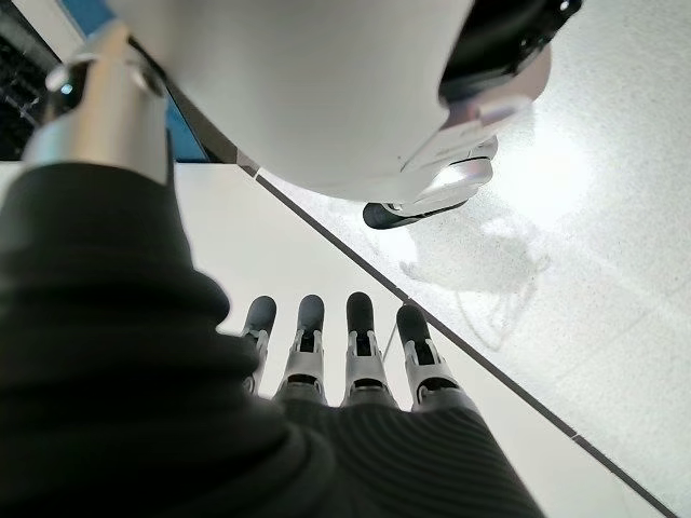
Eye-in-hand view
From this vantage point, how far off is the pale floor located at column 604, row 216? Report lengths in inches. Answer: about 19.7 inches
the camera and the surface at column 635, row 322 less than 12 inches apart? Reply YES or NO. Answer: NO
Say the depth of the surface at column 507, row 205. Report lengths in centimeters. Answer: about 53.7 centimeters
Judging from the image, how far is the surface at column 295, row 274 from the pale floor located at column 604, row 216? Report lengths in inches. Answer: about 17.8 inches
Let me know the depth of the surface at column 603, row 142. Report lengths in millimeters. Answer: about 483 millimeters
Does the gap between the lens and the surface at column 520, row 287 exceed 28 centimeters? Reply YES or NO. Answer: YES
